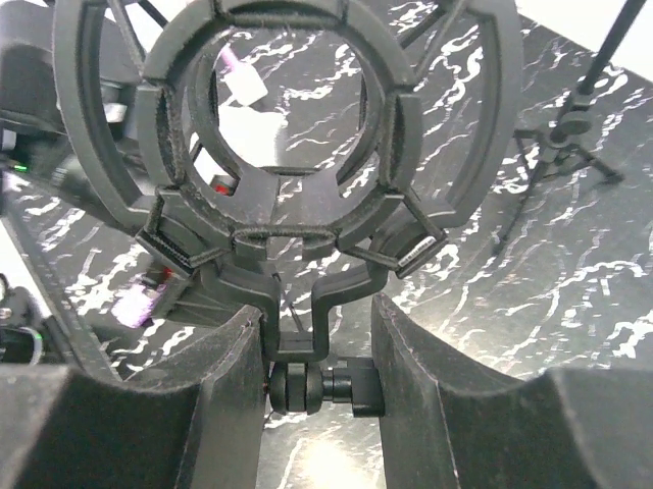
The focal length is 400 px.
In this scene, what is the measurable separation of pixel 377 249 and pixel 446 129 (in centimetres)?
45.3

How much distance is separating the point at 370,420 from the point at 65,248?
1.569 ft

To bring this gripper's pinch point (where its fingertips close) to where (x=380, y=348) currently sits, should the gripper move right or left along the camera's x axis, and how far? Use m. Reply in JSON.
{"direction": "right", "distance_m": 0.018}

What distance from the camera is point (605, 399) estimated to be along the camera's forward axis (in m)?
0.032

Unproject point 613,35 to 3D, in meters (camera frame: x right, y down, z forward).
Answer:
(0.184, -0.137, 0.254)

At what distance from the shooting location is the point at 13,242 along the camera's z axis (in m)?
0.590

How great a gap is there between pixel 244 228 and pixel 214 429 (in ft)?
0.146

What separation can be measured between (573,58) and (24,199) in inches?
31.65

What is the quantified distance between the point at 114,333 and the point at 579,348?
1.736 ft

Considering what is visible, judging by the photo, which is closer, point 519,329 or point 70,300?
point 519,329

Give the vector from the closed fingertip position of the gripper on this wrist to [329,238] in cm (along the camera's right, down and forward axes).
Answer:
(0.2, -2.2, -5.2)

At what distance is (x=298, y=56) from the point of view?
59.1 centimetres

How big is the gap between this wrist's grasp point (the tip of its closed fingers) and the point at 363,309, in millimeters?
305

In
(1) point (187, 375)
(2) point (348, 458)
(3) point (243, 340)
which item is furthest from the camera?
(2) point (348, 458)

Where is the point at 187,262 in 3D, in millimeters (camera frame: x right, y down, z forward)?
(-33, 3, 94)

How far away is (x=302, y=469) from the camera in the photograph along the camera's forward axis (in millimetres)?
406

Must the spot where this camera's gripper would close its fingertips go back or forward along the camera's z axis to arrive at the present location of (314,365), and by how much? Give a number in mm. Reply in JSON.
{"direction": "back", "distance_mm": 25}

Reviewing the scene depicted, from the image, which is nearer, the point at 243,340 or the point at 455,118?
the point at 243,340

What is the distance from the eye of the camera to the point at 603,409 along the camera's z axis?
0.032 m

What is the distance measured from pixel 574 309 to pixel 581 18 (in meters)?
0.358

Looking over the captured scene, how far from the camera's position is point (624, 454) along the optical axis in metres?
0.030

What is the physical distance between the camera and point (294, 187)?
1.660 feet

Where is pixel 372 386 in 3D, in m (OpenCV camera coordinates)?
(0.014, 0.043, 0.123)

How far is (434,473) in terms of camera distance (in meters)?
0.067

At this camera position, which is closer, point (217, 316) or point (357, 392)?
point (357, 392)

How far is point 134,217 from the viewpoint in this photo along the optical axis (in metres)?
0.087

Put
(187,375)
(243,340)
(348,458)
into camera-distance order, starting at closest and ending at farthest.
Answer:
1. (187,375)
2. (243,340)
3. (348,458)
